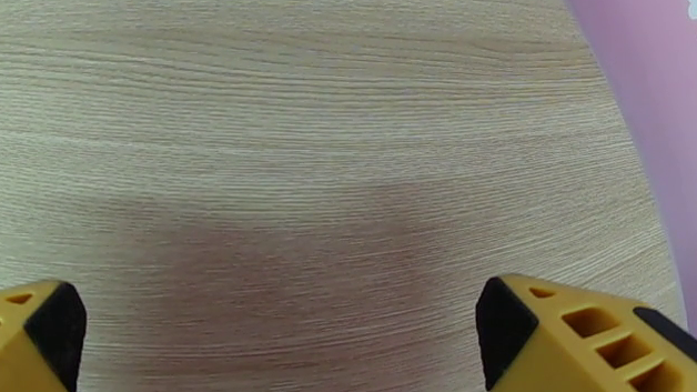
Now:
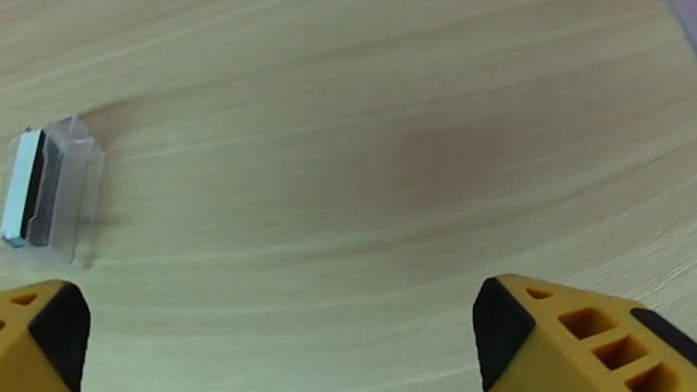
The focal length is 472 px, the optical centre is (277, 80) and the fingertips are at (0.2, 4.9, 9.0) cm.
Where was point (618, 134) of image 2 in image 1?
[545, 242]
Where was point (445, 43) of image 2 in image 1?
[300, 55]
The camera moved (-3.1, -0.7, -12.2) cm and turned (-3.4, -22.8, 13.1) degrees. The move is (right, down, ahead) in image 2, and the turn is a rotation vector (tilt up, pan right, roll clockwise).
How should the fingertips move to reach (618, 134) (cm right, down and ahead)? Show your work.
Same point in image 1: (545, 242)
Lens distortion: too large to triangulate
Depth ~ 23.4 cm
Right of the camera ~ 21.7 cm
Down from the camera ~ 3.4 cm
Offset = (right, down, depth) - fingertips = (21.7, 3.4, 23.4) - (0.2, 4.9, 9.0) = (21.5, -1.5, 14.4) cm
Would closing now pinch that exact spot? no
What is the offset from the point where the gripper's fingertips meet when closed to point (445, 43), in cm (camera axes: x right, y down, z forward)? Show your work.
Same point in image 1: (300, 55)
Lens distortion: too large to triangulate
Depth ~ 31.6 cm
Right of the camera ~ 11.9 cm
Down from the camera ~ -2.6 cm
Offset = (right, down, depth) - fingertips = (11.9, -2.6, 31.6) - (0.2, 4.9, 9.0) = (11.7, -7.5, 22.6) cm
Would closing now pinch that exact spot? no
